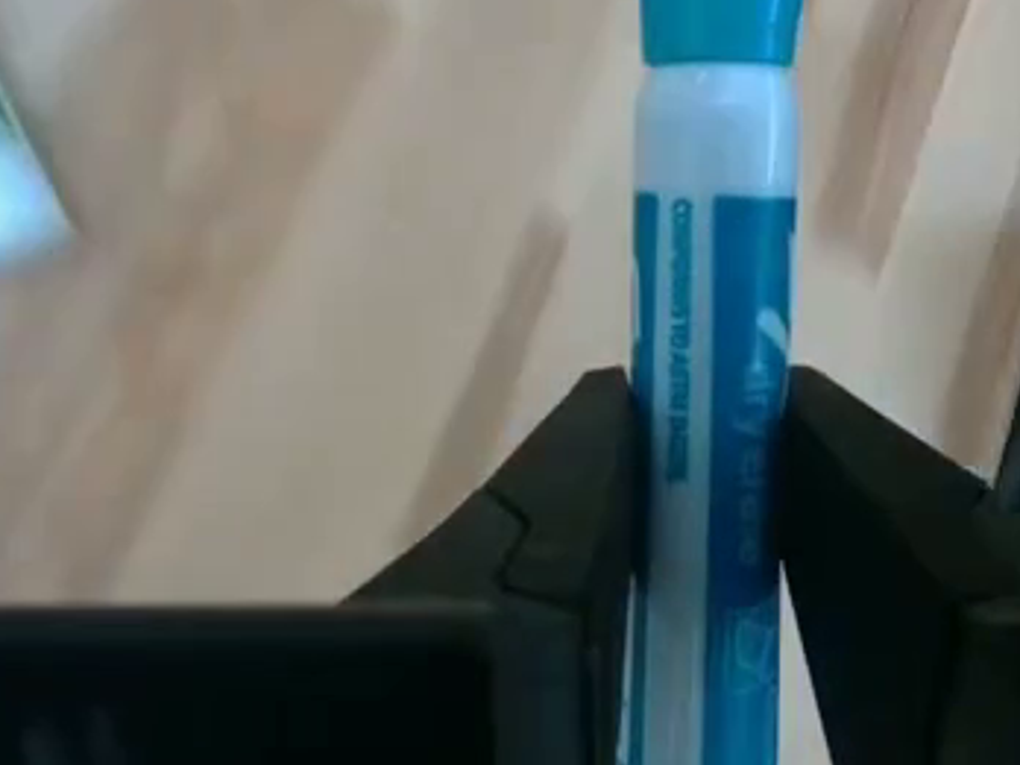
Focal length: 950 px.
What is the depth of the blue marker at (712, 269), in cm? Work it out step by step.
Physical span ≈ 1.4 cm
Edge pixels: (637, 269), (790, 271)
Apparent span = √((790 - 637)² + (271 - 269)²) = 153 px
Depth = focal length · physical span / apparent span = 950 · 1.4 / 153 = 8.7 cm
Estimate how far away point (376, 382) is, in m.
0.18
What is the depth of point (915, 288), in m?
0.24
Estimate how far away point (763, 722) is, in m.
0.09
